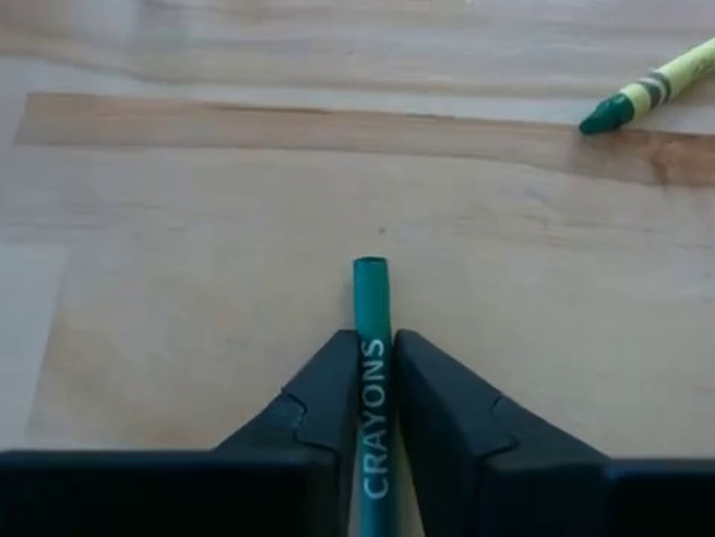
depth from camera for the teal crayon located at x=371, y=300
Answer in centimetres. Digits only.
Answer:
8.1
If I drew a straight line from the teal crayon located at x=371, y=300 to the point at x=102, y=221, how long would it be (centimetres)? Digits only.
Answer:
5.3
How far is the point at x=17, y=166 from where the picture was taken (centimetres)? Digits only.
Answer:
9.0
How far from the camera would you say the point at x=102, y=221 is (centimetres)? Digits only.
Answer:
8.8
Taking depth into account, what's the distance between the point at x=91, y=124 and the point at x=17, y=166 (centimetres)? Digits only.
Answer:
1.6
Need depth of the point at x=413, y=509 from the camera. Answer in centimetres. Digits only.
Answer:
8.2
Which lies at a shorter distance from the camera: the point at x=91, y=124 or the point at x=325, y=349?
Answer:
point at x=325, y=349
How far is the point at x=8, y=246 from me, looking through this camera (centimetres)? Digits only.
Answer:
8.7
